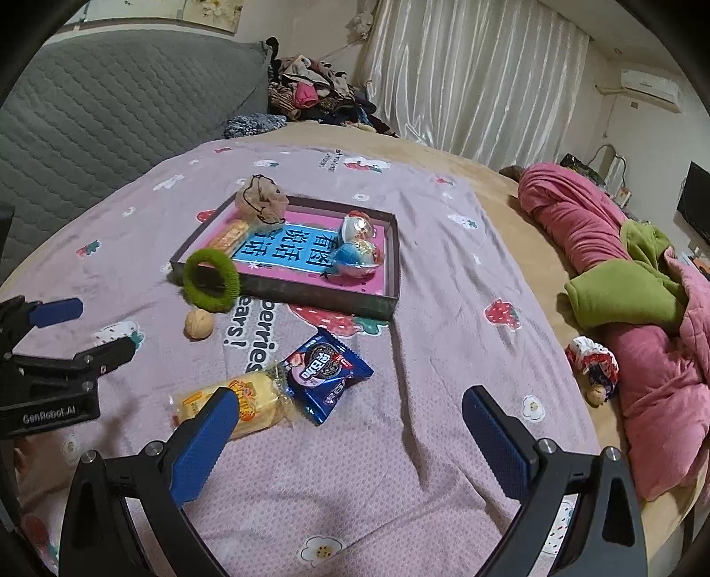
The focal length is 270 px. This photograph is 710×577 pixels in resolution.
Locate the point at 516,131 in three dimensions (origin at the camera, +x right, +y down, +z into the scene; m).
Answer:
(1.633, -1.787, 1.912)

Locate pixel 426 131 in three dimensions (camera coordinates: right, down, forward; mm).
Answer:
(671, -1629, 2035)

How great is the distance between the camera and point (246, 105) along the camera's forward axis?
1.083 metres

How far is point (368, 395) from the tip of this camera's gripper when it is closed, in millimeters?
117

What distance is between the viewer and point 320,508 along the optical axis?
0.161m

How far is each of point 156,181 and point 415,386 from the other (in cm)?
73.0

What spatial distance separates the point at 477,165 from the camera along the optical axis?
1274 mm

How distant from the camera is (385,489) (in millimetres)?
180

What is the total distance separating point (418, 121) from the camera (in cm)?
197.4

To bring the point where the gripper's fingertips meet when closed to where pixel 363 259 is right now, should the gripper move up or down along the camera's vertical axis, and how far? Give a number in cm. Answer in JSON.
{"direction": "up", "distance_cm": 9.9}

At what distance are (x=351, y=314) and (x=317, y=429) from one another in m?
0.152

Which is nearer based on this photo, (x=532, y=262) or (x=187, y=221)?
(x=187, y=221)

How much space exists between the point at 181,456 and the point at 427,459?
0.197 meters

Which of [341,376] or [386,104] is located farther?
[386,104]

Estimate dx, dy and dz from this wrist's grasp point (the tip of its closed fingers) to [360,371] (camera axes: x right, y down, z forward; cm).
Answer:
(0.6, 1.8, 11.0)

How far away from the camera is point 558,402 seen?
0.832 feet

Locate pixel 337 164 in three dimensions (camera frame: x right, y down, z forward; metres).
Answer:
(-0.044, -0.420, 0.706)

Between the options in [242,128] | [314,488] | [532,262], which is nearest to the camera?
[314,488]

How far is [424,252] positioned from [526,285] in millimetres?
220

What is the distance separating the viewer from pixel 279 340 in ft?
0.905

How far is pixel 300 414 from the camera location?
21.3cm

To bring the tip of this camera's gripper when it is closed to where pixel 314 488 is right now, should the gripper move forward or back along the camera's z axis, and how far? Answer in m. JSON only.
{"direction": "forward", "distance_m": 0.042}

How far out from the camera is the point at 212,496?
0.147m

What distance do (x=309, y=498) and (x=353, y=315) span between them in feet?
0.691

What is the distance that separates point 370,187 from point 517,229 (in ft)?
1.424

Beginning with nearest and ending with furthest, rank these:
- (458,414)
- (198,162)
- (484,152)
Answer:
(458,414) → (198,162) → (484,152)
